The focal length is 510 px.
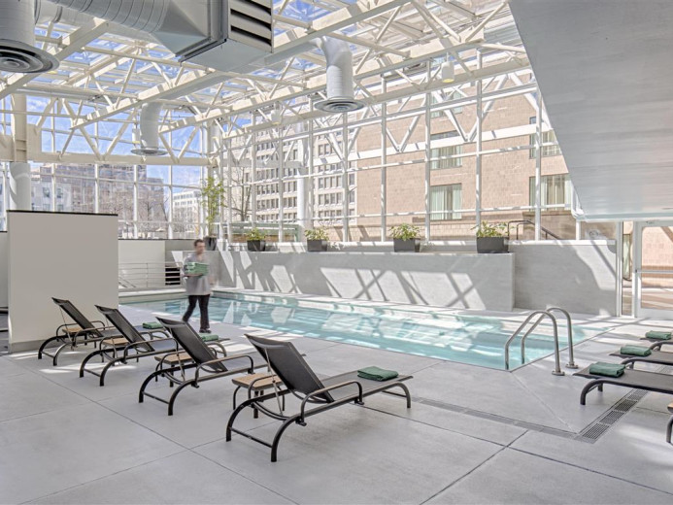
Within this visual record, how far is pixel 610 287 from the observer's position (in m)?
11.3

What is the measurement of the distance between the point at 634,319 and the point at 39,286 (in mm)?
11192

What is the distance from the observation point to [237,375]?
616 centimetres

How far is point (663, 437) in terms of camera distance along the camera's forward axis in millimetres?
4143

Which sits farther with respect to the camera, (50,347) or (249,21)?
(50,347)

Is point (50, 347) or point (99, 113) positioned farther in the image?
point (99, 113)

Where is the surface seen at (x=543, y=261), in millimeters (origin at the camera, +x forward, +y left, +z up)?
(12195, -4881, -219)

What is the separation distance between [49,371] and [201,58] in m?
4.31

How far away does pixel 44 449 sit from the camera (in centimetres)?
388

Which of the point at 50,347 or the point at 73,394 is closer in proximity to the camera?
the point at 73,394

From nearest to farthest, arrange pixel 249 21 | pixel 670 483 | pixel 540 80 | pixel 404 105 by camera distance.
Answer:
pixel 540 80
pixel 670 483
pixel 249 21
pixel 404 105

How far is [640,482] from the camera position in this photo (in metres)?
3.37

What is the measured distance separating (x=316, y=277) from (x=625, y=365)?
37.2 ft

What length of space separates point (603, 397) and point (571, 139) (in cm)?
297

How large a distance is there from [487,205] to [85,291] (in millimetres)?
9871

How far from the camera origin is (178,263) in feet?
66.1

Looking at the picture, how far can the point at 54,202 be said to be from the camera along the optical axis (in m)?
20.3

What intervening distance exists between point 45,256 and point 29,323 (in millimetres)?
1043

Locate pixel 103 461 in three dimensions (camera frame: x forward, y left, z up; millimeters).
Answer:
(3643, 1674, -1503)

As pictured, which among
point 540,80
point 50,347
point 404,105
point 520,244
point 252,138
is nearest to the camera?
point 540,80

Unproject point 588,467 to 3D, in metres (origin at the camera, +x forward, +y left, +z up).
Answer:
(3.59, -1.75, -1.50)

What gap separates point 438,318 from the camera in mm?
11768

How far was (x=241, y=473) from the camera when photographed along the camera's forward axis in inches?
137
